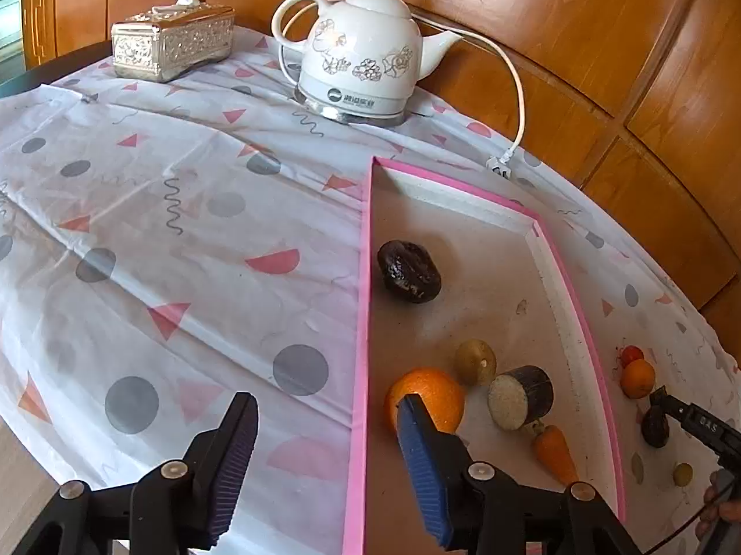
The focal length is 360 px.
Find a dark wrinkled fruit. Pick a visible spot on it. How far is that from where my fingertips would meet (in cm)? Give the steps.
Where the fingertips would meet: pixel (324, 399), depth ~ 13.1 cm
Dark wrinkled fruit: pixel (409, 271), depth ~ 21.0 cm
Ahead = object depth - fingertip depth = 21.0 - 13.1 = 7.9 cm
Right of the fingertips ~ 5.1 cm
Down from the fingertips ~ -5.6 cm
Distance = sqrt(ahead**2 + right**2 + down**2) = sqrt(7.9**2 + 5.1**2 + (-5.6)**2) = 10.9 cm
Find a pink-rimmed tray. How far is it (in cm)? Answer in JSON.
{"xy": [362, 344], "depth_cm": 18.5}
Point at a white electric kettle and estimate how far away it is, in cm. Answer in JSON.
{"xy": [364, 56], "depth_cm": 32.4}
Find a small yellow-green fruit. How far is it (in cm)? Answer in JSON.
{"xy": [476, 361], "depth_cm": 19.4}
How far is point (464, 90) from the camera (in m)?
0.431
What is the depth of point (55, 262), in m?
0.192
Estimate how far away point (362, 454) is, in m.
0.143
